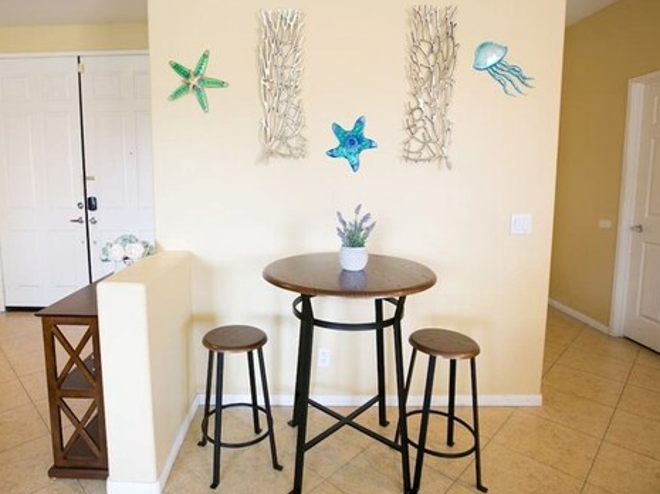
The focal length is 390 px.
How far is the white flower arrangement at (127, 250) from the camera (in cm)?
220.7
